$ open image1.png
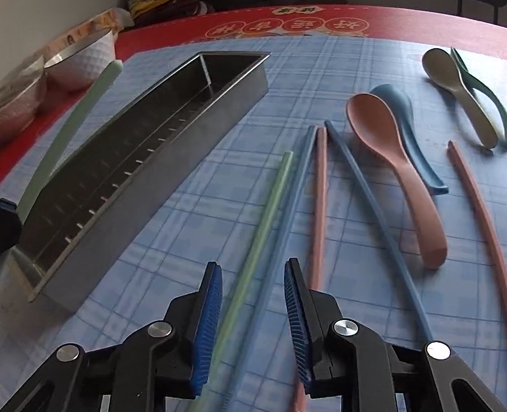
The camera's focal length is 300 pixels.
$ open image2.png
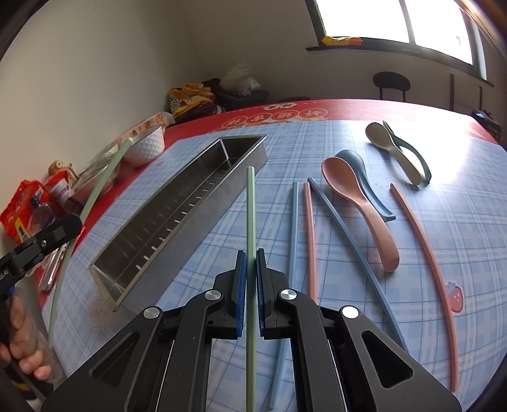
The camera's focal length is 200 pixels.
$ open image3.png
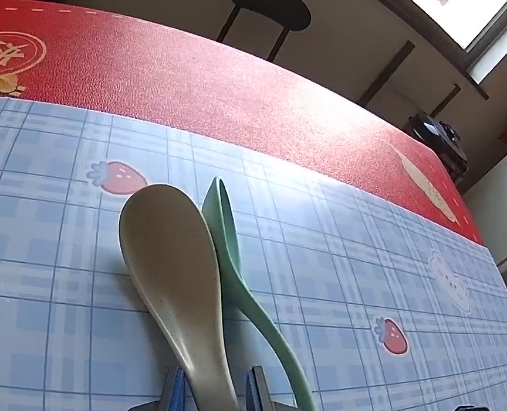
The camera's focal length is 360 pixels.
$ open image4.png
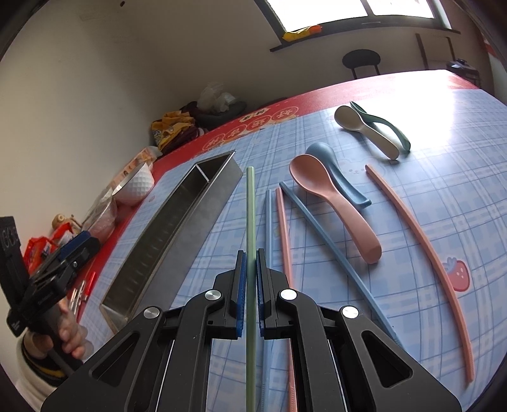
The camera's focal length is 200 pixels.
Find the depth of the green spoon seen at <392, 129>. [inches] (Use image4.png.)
approximately 7 in
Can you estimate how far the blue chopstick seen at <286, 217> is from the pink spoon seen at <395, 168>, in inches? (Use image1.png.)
approximately 3 in
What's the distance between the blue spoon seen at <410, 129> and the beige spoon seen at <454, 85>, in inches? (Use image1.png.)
approximately 4 in
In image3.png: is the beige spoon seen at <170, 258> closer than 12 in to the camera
yes
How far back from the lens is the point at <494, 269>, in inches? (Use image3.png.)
approximately 16 in
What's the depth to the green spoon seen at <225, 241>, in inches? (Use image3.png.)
approximately 6 in
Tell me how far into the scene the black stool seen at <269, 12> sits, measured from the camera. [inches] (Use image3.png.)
approximately 37 in
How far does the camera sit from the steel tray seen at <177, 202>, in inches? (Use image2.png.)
approximately 10 in
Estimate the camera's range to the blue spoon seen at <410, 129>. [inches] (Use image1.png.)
approximately 8 in
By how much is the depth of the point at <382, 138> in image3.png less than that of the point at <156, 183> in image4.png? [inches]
4 in
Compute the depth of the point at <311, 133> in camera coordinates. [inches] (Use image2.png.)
approximately 13 in
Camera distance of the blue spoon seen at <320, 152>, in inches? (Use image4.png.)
approximately 8 in
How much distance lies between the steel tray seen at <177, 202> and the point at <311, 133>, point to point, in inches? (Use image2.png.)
approximately 10 in
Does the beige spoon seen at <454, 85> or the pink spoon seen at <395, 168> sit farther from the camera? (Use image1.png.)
the beige spoon
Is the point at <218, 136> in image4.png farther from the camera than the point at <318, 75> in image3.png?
no
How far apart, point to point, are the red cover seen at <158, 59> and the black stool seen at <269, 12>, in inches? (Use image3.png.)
approximately 32 in
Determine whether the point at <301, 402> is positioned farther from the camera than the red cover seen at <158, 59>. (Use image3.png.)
no
